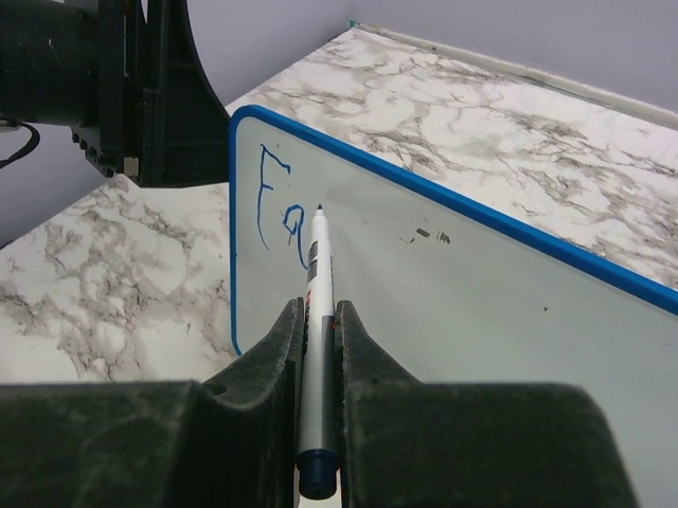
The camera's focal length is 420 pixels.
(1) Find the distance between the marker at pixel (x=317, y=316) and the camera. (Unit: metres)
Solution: 0.132 m
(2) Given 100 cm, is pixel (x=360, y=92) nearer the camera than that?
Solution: yes
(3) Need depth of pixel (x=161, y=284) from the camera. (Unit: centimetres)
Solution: 42.2 cm
